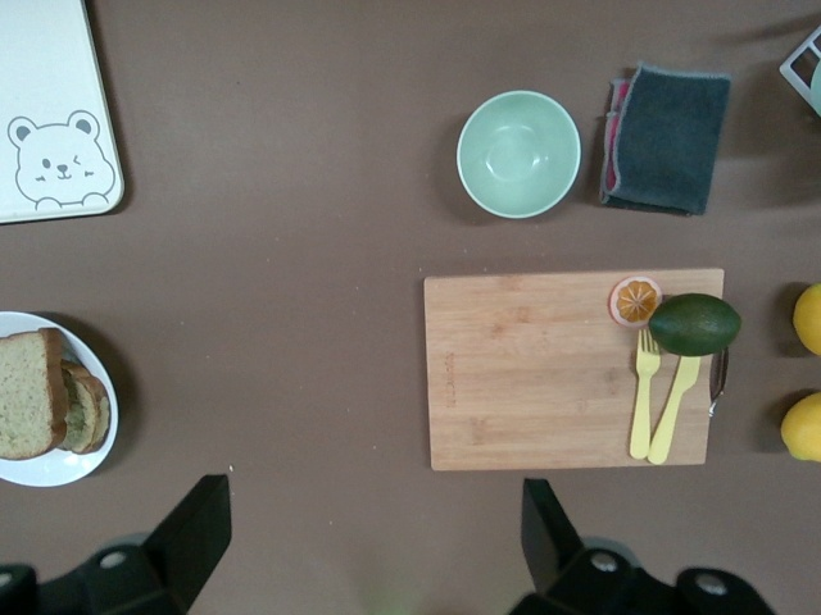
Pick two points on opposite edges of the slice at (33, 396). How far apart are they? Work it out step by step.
Actual span ≈ 14.1 cm
Edge pixels: (33, 332), (33, 456)
Span in the image = 456 − 332 = 124 px
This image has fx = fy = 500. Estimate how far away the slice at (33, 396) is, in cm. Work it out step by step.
Depth = focal length × actual span ÷ span in the image = 500 × 14.1 ÷ 124 = 56.9 cm
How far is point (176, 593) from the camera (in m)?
0.116
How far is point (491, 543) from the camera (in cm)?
63.9
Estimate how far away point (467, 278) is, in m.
0.554
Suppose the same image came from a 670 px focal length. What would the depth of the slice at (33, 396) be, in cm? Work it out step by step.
Depth = focal length × actual span ÷ span in the image = 670 × 14.1 ÷ 124 = 76.2 cm
